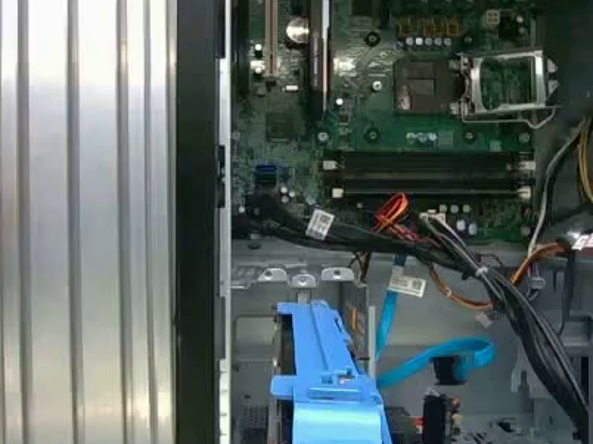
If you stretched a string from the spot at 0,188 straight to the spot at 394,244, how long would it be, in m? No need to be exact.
0.31 metres

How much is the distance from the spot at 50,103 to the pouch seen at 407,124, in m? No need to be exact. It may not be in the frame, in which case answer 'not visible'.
not visible

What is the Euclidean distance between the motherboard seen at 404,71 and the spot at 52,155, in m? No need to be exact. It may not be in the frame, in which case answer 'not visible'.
0.29 metres

